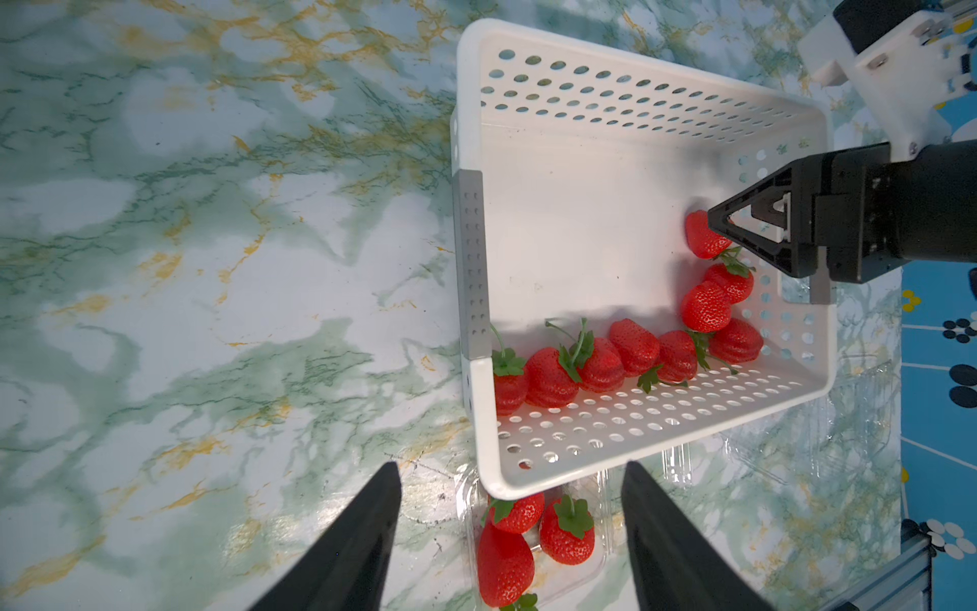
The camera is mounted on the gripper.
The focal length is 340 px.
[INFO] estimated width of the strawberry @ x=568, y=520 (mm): 37
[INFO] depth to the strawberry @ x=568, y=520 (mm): 242
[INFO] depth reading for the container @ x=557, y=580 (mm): 273
